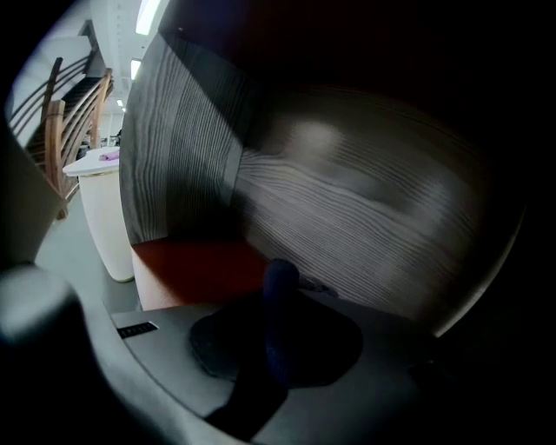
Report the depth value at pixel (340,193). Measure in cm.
10.0 centimeters
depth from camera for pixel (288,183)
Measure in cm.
12.5 centimeters
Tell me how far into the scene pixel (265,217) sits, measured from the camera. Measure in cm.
14.9 centimeters
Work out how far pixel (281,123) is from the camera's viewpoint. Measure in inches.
4.6 inches
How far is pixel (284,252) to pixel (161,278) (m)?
0.123 meters
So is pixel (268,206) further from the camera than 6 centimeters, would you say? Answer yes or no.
yes
